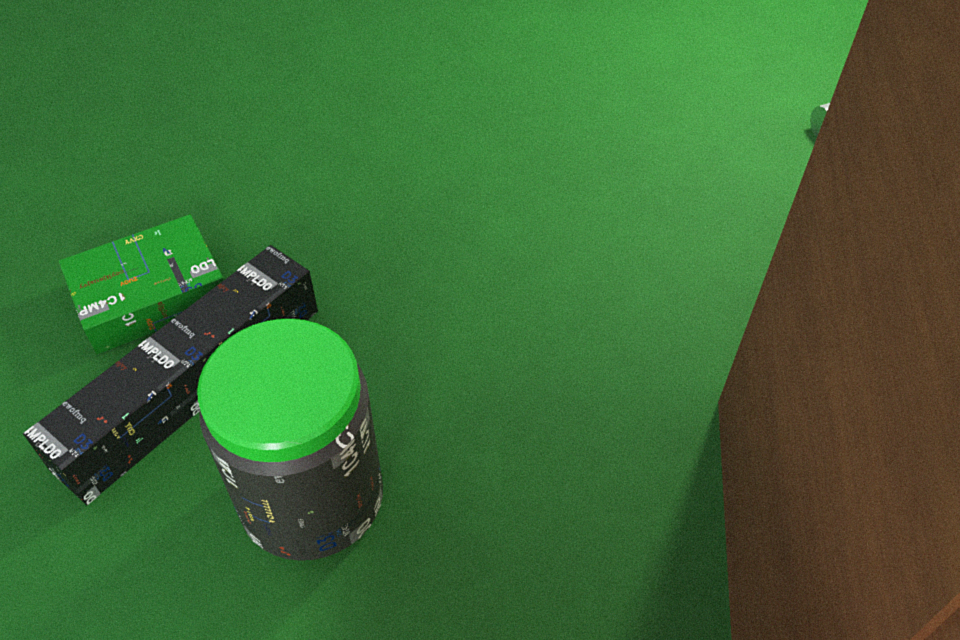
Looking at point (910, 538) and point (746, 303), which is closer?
point (910, 538)

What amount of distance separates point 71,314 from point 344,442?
0.917 feet

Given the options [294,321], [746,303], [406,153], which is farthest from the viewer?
[406,153]

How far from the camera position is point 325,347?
1.465 ft

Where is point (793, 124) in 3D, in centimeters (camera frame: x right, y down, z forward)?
(25.2, -15.7, 73.8)

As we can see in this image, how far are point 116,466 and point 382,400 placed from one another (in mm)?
158

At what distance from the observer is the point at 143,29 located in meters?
0.814

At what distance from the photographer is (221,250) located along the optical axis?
64.8 centimetres

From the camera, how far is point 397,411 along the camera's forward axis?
1.853 ft

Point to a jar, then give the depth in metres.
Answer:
(292, 437), 0.415 metres

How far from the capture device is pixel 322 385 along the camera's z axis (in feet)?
1.419

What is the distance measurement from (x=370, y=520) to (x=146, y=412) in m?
0.143

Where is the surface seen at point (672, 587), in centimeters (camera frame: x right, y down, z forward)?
(10.4, 14.4, 49.5)

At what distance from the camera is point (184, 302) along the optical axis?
23.46 inches

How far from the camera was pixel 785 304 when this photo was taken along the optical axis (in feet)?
1.420

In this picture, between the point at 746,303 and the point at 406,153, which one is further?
the point at 406,153

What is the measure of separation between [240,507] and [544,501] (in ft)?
0.557

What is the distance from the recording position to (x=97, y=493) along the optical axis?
525 mm
